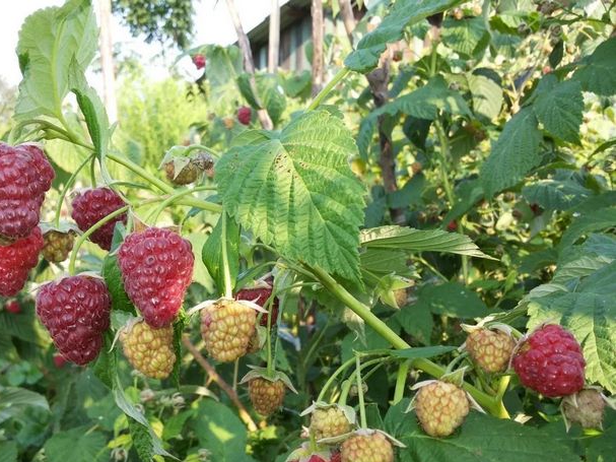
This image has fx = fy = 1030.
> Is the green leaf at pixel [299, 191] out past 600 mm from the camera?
nope
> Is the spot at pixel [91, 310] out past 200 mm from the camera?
yep
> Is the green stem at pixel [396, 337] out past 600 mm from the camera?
nope
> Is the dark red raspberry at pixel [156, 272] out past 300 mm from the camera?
nope
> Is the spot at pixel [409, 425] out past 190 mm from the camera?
yep
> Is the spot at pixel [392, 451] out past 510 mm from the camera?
nope
